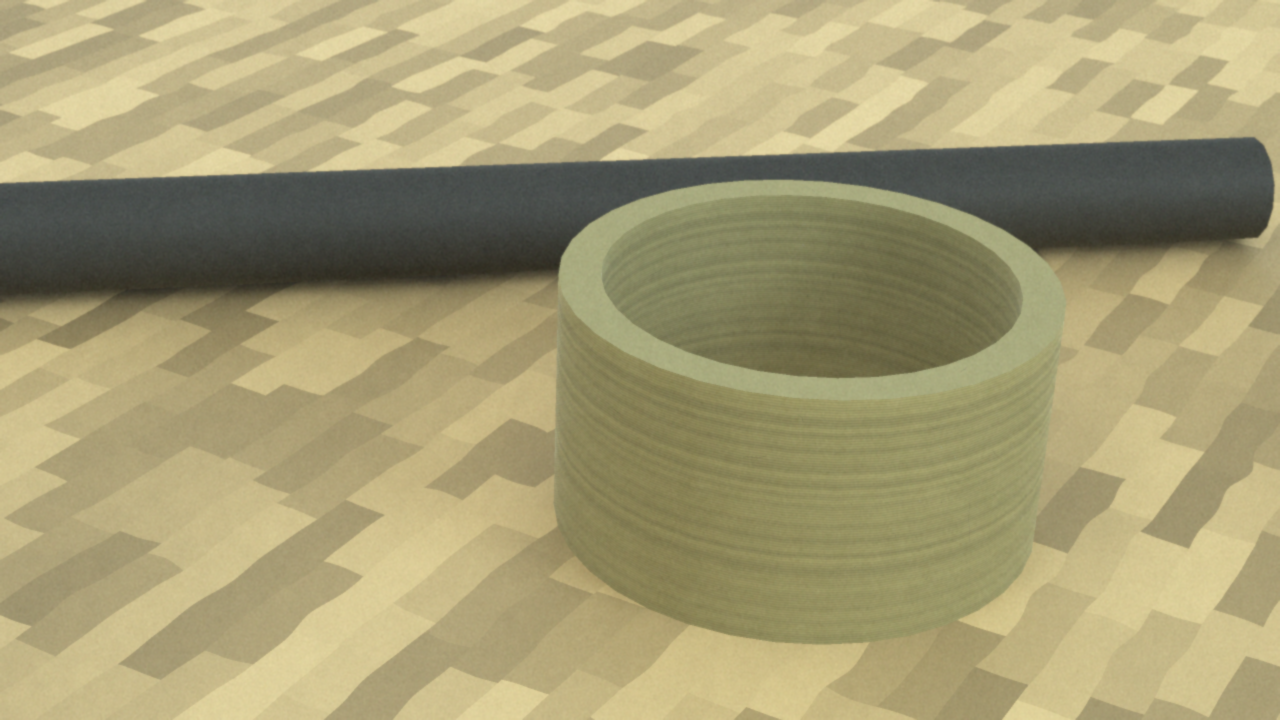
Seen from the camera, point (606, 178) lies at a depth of 493 mm.
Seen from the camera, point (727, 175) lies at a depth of 498 mm.
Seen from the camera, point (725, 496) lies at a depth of 366 mm.
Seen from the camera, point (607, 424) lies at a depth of 377 mm.
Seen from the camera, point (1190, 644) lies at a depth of 381 mm.
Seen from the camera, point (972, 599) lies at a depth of 385 mm.
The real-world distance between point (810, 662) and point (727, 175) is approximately 157 mm.
